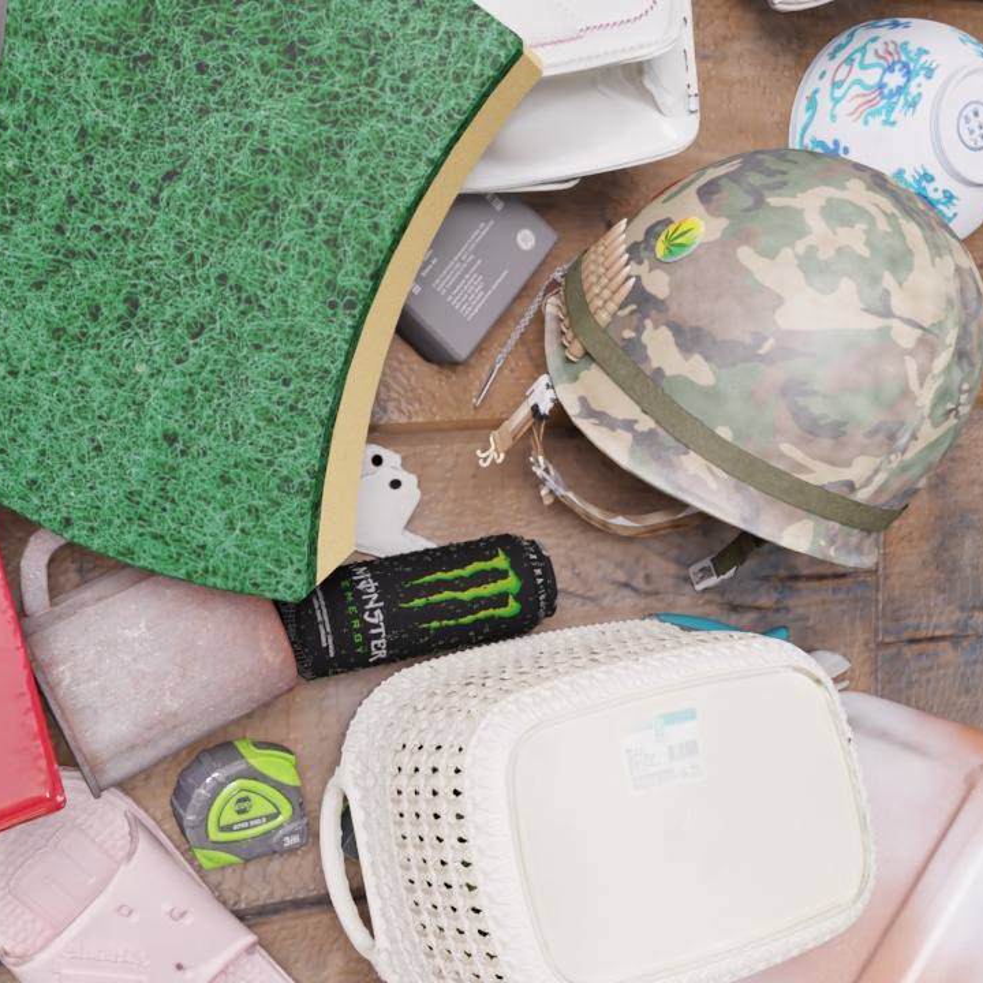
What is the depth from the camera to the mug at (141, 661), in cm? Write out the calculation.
Edge pixels: (37, 530), (159, 762)
Physical size parallel to the image plane ≈ 11.8 cm
Apparent size = √((159 − 37)² + (762 − 530)²) = 262 px
Focal length ≈ 1250 px
Distance = focal length × physical size ÷ apparent size = 1250 × 11.8 ÷ 262 = 56.3 cm
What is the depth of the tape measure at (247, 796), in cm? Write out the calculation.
Edge pixels: (173, 815), (300, 786)
Physical size parallel to the image plane ≈ 6.5 cm
Apparent size = √((300 − 173)² + (815 − 786)²) = 130 px
Distance = focal length × physical size ÷ apparent size = 1250 × 6.5 ÷ 130 = 62.5 cm
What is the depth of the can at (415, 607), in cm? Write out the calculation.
Edge pixels: (285, 630), (554, 575)
Physical size parallel to the image plane ≈ 13.8 cm
Apparent size = √((554 − 285)² + (630 − 575)²) = 275 px
Distance = focal length × physical size ÷ apparent size = 1250 × 13.8 ÷ 275 = 62.7 cm
